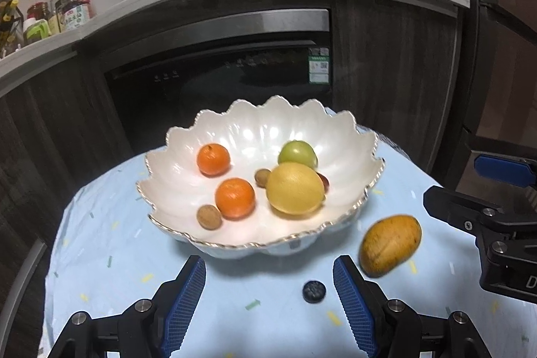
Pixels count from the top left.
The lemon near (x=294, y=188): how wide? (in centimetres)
6.1 cm
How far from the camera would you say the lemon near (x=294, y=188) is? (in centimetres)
23.5 cm
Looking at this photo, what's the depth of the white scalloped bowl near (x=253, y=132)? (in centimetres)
37.1 cm
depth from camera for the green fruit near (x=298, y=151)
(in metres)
0.280 m
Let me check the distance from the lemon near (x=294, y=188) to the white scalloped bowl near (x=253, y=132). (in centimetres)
17.4 cm
